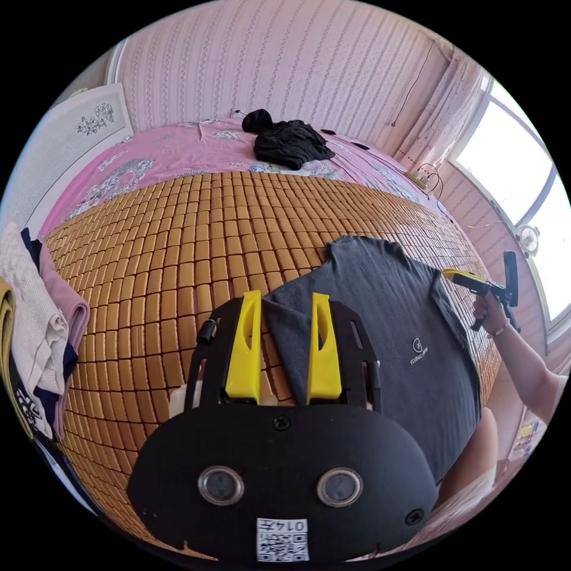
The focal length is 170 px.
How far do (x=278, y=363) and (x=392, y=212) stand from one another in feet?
1.790

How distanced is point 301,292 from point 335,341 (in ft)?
0.458

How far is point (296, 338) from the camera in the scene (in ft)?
0.627

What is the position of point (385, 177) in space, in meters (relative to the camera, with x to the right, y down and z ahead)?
(0.481, -0.561, 0.639)

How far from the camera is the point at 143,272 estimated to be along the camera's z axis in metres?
0.187

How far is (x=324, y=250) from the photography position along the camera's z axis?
0.276 metres

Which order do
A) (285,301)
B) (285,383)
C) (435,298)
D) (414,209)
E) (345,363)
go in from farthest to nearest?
(414,209)
(435,298)
(285,301)
(285,383)
(345,363)

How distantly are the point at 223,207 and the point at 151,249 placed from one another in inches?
5.76

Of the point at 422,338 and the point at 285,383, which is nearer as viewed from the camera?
the point at 285,383

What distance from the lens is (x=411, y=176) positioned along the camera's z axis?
847 mm

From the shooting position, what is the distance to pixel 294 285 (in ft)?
0.723

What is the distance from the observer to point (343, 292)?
9.39 inches

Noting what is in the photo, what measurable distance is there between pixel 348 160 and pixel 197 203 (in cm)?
71.1

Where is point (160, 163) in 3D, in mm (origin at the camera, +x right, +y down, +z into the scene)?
(-403, -401, 339)

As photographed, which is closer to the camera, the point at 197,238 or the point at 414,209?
the point at 197,238

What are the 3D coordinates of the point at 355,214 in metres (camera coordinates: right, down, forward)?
(0.164, -0.184, 0.364)

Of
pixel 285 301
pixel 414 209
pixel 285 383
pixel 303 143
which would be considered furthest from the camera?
pixel 414 209

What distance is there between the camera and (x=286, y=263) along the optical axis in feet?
0.792

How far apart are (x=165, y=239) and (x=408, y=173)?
1465 mm

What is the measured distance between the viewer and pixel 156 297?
6.90 inches

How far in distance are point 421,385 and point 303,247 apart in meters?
0.302

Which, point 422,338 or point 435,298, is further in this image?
point 435,298

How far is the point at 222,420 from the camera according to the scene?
0.145 ft
